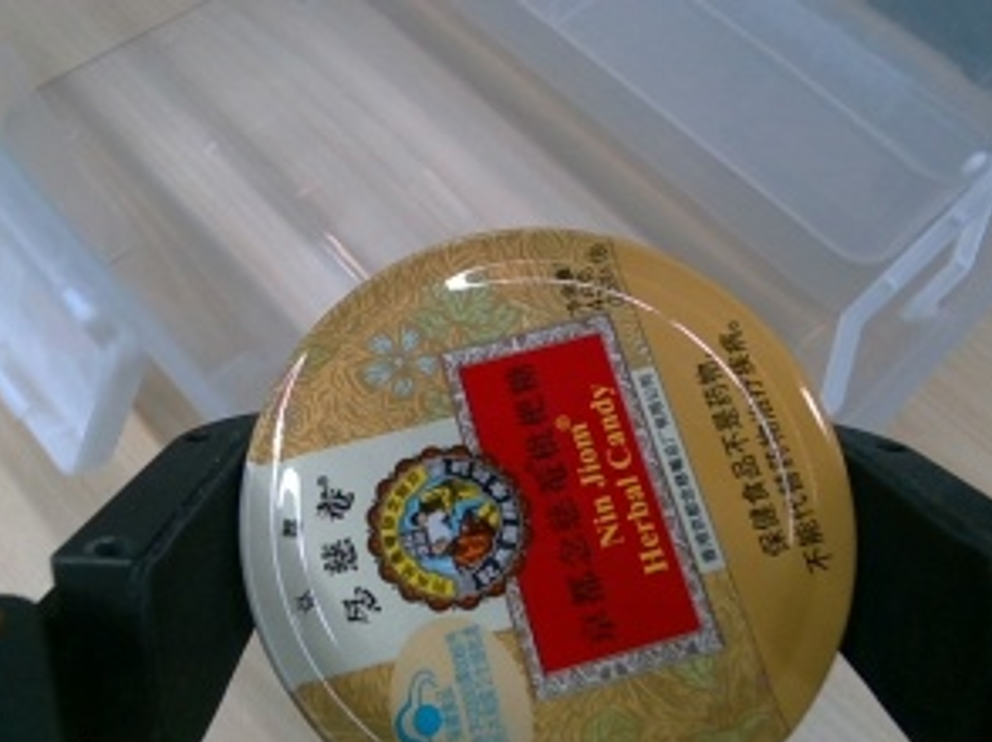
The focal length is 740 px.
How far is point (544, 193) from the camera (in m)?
0.303
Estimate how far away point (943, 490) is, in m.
0.073
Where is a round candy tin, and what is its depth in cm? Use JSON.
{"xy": [551, 548], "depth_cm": 7.1}
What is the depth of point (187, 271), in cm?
27.8
